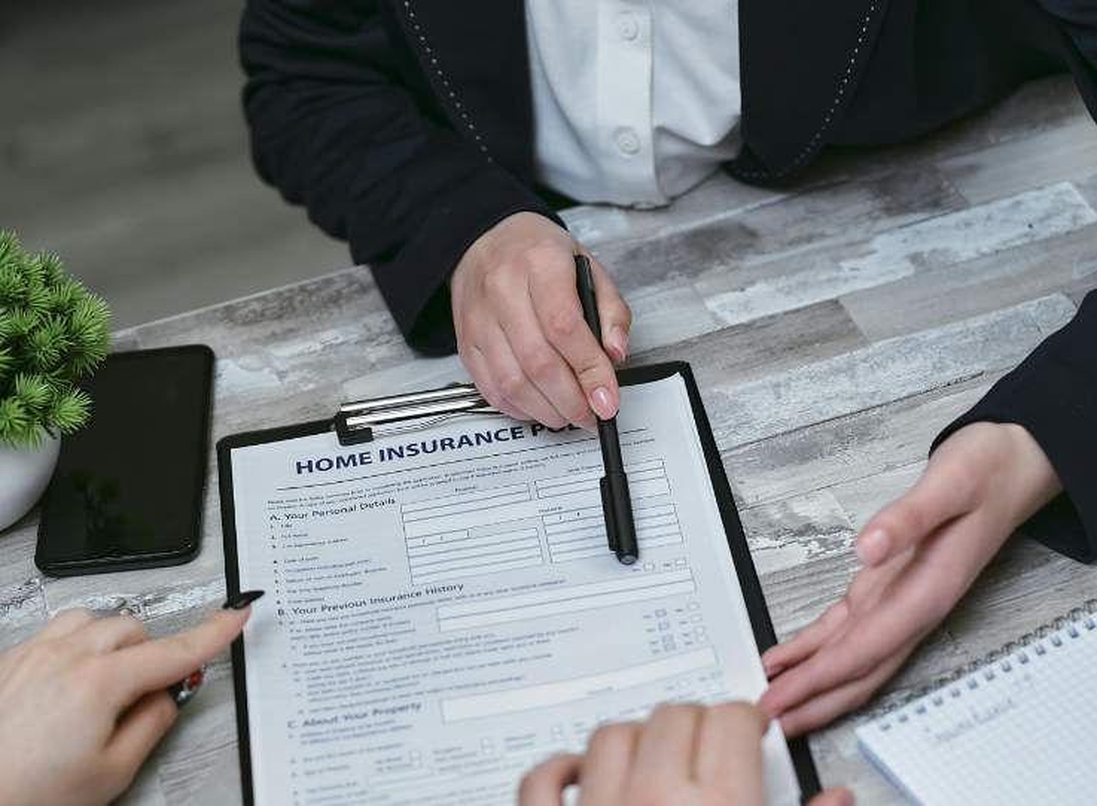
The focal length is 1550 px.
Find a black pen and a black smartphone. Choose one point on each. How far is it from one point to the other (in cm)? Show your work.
Black pen: at (608, 440), depth ≈ 70.0 cm
Black smartphone: at (133, 468), depth ≈ 74.2 cm
Difference across the image ≈ 22.6 cm
Depth difference = 74.2 - 70.0 = 4.2 cm
Distance = √(difference across the image² + depth difference²) = √(22.6² + 4.2²) = 23.0 cm
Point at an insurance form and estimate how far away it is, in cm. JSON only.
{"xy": [478, 604], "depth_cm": 66.8}
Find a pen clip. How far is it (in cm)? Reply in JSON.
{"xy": [608, 514], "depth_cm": 68.1}
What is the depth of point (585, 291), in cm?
73.2
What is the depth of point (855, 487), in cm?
70.6
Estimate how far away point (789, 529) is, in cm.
69.3
